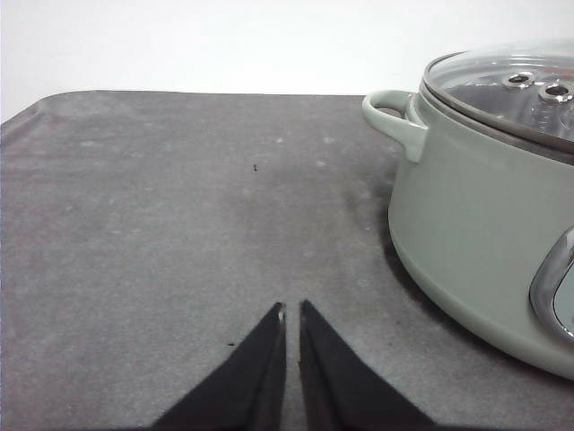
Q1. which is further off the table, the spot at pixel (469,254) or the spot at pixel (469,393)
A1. the spot at pixel (469,254)

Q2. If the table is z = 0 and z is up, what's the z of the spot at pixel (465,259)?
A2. approximately 6.5cm

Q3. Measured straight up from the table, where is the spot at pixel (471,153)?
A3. approximately 12.3cm

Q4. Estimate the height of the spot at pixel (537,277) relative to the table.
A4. approximately 7.9cm

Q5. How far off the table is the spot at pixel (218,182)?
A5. approximately 0.0cm

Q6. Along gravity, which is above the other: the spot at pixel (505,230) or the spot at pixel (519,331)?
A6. the spot at pixel (505,230)

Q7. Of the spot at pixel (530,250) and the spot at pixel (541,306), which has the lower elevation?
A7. the spot at pixel (541,306)

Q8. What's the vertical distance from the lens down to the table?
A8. approximately 21.1cm

